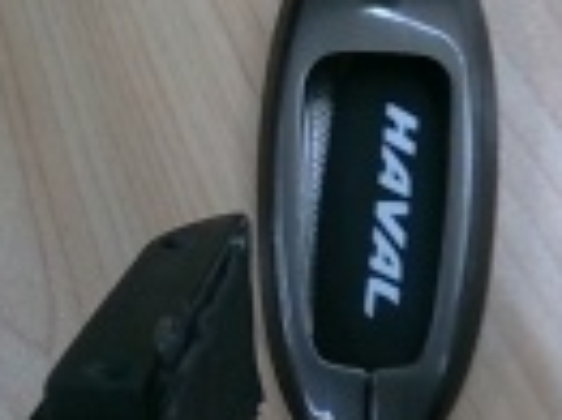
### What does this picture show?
A dark grey oval object with a black panel reading HAVAL lies on a light wood-grain surface, with a black gripper finger beside it.

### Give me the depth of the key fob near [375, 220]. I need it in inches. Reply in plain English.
In this image, the depth of the key fob near [375, 220] is roughly 6.3 in.

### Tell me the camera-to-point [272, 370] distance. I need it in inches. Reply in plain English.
Relative to the camera, point [272, 370] sits at a depth of 6.7 in.

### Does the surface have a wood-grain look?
Yes, it does.

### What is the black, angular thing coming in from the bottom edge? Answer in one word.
Gripper

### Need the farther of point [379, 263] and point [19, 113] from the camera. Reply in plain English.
Seen from the camera, of point [379, 263] and point [19, 113] the further one is point [19, 113].

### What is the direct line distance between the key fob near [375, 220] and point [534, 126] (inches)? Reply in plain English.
The direct distance between the key fob near [375, 220] and point [534, 126] works out to 1.5 in.

